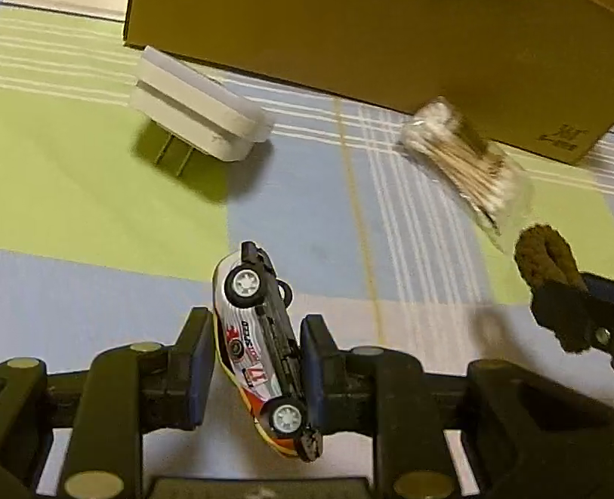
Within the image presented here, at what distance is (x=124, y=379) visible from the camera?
0.293ft

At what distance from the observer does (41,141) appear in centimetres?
24.7

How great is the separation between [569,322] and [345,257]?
0.117 meters

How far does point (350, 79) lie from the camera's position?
1.060ft

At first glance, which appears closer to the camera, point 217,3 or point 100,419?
point 100,419

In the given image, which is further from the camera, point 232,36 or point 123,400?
point 232,36

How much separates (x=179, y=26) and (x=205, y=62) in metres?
0.031

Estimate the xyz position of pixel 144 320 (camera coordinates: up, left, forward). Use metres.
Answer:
(-0.030, 0.066, 0.223)

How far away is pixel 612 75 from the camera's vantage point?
31.3 cm

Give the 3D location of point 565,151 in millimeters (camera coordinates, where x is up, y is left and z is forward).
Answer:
(67, -190, 378)

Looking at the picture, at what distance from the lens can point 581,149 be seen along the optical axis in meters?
0.377

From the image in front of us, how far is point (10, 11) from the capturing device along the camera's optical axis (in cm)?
28.2

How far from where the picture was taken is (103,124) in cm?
26.5

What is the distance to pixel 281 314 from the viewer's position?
145 millimetres

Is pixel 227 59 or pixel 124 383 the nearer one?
pixel 124 383

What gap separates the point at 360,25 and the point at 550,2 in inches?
4.29

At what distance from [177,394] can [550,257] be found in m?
0.173
